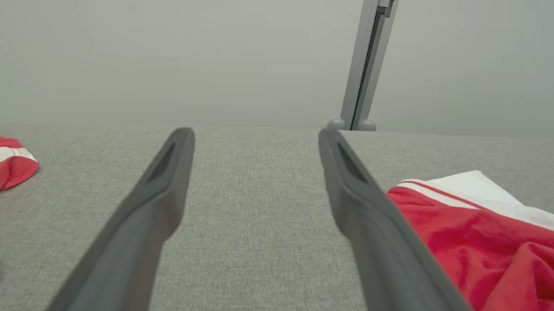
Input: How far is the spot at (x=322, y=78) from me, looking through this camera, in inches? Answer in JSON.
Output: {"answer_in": 26.6}
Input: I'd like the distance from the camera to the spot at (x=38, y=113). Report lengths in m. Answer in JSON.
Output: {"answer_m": 0.683}
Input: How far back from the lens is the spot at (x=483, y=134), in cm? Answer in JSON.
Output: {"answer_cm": 77.2}
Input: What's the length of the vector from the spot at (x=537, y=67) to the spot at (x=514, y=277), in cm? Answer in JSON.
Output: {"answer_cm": 68.7}
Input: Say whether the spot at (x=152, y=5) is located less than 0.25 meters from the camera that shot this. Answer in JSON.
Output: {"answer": false}
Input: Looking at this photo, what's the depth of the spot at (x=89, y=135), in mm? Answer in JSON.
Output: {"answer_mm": 377}
